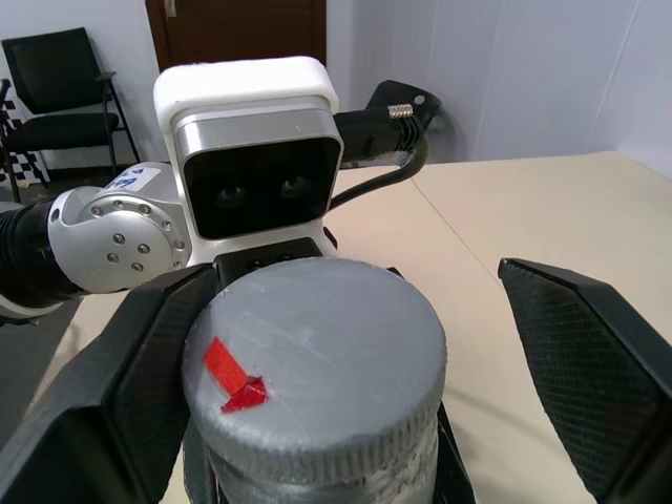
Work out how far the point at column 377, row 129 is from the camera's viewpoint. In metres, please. 0.140 metres.
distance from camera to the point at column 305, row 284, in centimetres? 8.5 centimetres.
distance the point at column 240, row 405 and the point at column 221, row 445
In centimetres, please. 0.7 centimetres.
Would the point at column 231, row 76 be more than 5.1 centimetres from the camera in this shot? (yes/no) Yes.
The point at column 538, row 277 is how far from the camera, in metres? 0.084 metres.
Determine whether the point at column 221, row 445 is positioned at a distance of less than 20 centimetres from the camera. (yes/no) Yes.
